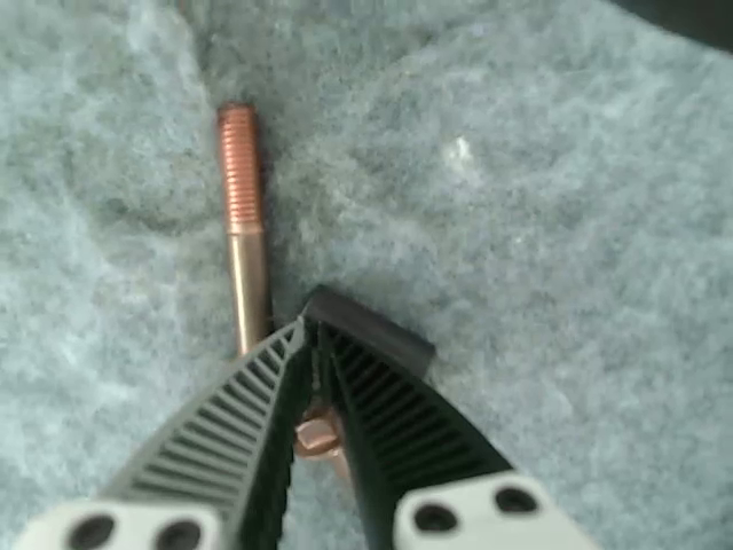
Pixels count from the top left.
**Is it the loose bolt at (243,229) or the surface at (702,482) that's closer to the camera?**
loose bolt at (243,229)

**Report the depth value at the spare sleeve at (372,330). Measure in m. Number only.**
0.129

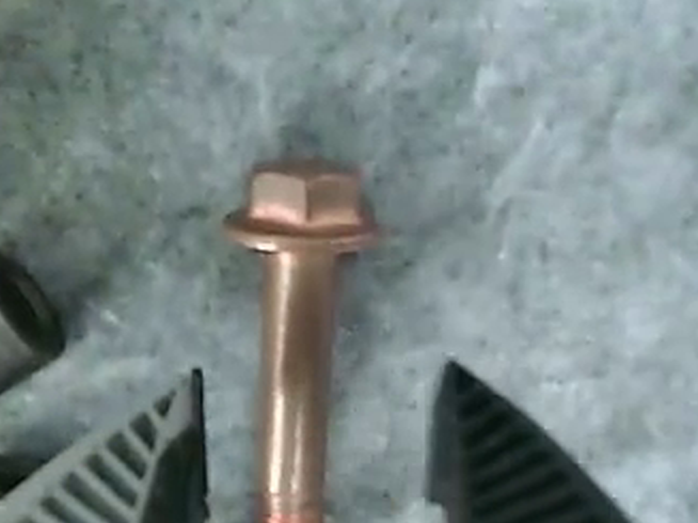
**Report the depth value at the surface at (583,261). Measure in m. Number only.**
0.136

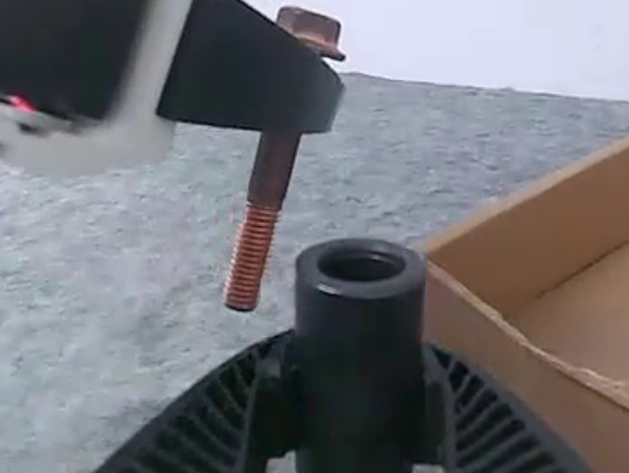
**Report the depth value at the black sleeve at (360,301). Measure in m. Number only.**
0.103

